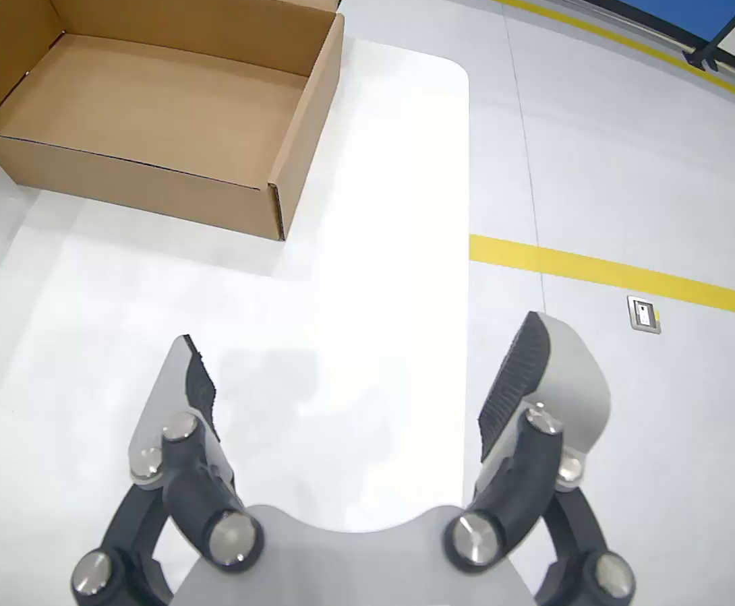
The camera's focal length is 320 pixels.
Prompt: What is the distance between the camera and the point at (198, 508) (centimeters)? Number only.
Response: 6.5

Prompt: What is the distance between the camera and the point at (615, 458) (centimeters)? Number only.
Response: 85.3

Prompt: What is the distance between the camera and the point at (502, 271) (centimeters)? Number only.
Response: 98.5

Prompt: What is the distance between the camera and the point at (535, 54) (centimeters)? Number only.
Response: 140.6

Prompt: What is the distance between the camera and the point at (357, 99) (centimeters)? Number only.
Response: 34.0

